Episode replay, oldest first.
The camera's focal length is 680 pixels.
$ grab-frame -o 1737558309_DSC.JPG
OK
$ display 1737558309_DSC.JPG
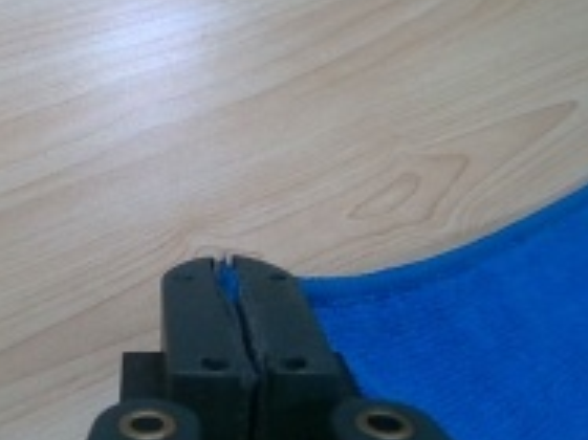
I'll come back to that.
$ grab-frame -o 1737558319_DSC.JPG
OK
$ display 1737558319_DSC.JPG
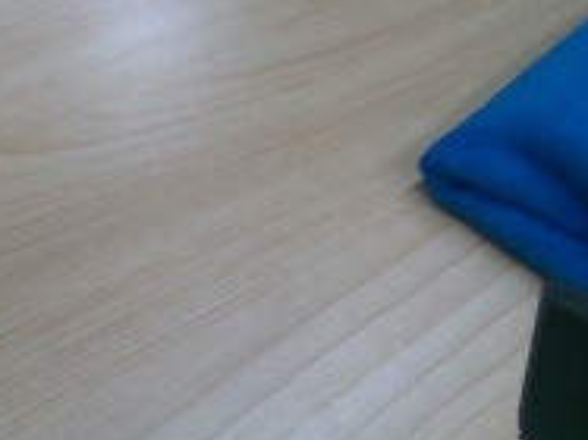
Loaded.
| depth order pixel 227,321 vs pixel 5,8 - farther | Pixel 5,8. |
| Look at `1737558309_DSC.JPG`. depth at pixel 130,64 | 26 centimeters. |
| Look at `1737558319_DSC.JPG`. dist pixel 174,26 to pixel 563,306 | 21 centimeters. |
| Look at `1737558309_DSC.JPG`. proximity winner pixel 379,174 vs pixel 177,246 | Pixel 177,246. |
